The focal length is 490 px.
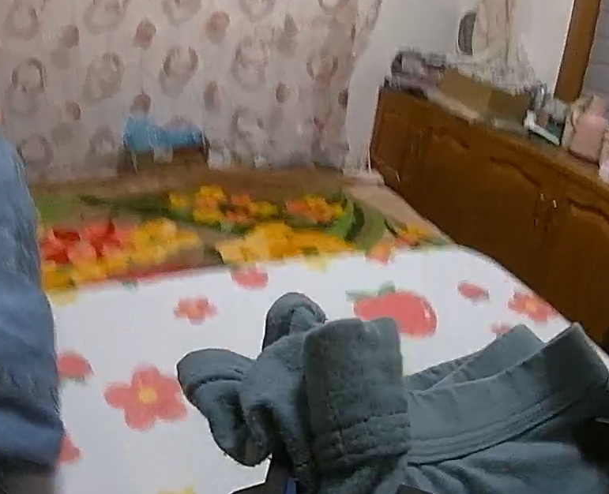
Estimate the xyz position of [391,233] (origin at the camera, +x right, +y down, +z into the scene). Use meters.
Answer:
(0.219, -0.035, 1.232)

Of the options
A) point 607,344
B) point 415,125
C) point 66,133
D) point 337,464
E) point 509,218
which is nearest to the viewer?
point 337,464

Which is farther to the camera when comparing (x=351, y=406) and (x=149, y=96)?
(x=149, y=96)

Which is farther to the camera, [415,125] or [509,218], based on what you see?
[415,125]

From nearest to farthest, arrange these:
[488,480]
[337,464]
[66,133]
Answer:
[337,464]
[488,480]
[66,133]

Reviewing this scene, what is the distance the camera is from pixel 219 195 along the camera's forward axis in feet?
4.234

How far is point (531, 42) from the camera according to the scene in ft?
5.994

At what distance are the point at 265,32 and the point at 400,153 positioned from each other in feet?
2.528

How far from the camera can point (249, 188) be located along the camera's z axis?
4.479 feet

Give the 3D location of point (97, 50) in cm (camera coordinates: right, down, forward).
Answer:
(-78.8, -78.5, 166.0)

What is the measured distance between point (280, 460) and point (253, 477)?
6.11 inches

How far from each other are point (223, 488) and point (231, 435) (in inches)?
5.69

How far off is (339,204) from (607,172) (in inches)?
32.83

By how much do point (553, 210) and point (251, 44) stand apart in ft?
4.256

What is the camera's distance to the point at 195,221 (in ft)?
3.770

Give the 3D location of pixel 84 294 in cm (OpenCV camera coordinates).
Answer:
(-18.0, 3.3, 37.1)

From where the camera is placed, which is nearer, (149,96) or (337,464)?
(337,464)

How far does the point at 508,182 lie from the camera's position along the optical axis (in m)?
1.561

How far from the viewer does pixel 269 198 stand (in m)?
1.324

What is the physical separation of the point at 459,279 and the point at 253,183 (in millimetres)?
994

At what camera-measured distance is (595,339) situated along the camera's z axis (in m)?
1.255

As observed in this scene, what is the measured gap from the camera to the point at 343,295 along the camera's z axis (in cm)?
42.1

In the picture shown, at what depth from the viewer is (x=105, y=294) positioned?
0.375 meters
